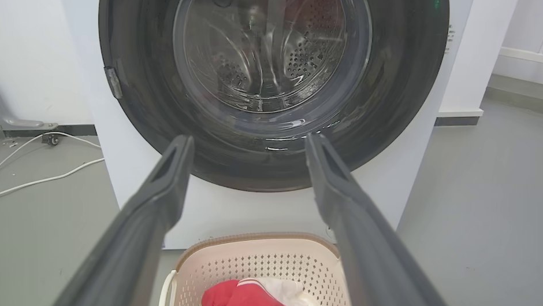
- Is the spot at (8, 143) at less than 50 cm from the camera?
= No
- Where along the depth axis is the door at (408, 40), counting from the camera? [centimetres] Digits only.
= 40.2
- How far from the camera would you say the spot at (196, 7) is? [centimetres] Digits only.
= 39.6
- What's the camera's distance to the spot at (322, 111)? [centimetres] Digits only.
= 50.6
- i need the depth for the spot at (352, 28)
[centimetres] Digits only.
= 42.7
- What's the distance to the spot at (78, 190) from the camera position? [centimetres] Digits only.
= 85.8
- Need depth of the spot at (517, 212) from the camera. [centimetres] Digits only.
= 83.3
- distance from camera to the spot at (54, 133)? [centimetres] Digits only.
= 106.2
